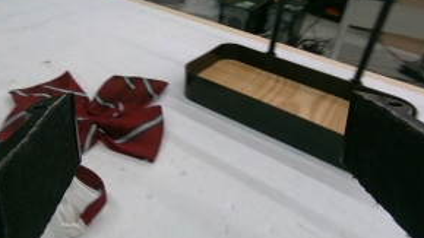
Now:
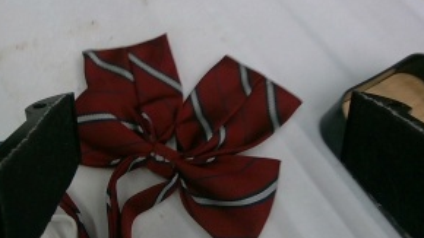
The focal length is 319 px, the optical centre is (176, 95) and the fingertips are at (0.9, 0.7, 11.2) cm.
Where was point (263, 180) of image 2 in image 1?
[152, 114]
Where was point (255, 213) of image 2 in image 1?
[153, 132]
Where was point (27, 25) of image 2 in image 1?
out of view
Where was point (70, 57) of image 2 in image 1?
[0, 99]
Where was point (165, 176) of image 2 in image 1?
[88, 131]
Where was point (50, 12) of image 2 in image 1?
out of view
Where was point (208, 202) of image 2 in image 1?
[122, 140]
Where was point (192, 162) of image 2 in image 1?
[102, 116]
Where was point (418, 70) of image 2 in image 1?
[230, 54]
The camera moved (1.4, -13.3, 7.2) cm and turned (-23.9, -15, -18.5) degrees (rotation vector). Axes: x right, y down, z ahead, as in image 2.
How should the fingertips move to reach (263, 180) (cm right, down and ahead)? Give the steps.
Match in image 1: (152, 114)
Lens distortion: small
With the camera's turn undone = (152, 114) rotated by (23.9, 15, 18.5) degrees = (255, -18)
Parallax in y = -18 − 180 = -198 px
Pixels from centre = -18 − 95 = -113 px
Depth = (focal length × move down − pixels from centre × move ahead) ÷ parallax = (319 × (-13.3) − (-113) × 7.2) ÷ (-198) = (-4242.7 − (-813.6)) ÷ (-198) = -3429.1 ÷ (-198) = 17.3 cm
Right of the camera = (x − centre x) × depth ÷ focal length = (263 − 176) × 17.3 ÷ 319 = 4.7 cm
Down from the camera = (y − centre y) × depth ÷ focal length = (180 − 95) × 17.3 ÷ 319 = 4.6 cm
Offset = (right, down, depth) − fingertips = (4.7, 4.6, 17.3) − (0.9, 0.7, 11.2) = (3.8, 3.9, 6.1) cm
Is that point where the fingertips would close? no
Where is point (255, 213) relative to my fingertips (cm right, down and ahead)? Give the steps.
Match in image 1: (153, 132)
Lens distortion: small
With the camera's turn undone = (153, 132) rotated by (23.9, 15, 18.5) degrees = (249, 1)
Parallax in y = 1 − 213 = -212 px
Pixels from centre = 1 − 95 = -94 px
Depth = (focal length × move down − pixels from centre × move ahead) ÷ parallax = (319 × (-13.3) − (-94) × 7.2) ÷ (-212) = (-4242.7 − (-676.8)) ÷ (-212) = -3565.9 ÷ (-212) = 16.8 cm
Right of the camera = (x − centre x) × depth ÷ focal length = (255 − 176) × 16.8 ÷ 319 = 4.2 cm
Down from the camera = (y − centre y) × depth ÷ focal length = (213 − 95) × 16.8 ÷ 319 = 6.2 cm
Offset = (right, down, depth) − fingertips = (4.2, 6.2, 16.8) − (0.9, 0.7, 11.2) = (3.3, 5.5, 5.6) cm
Is that point where the fingertips would close? no
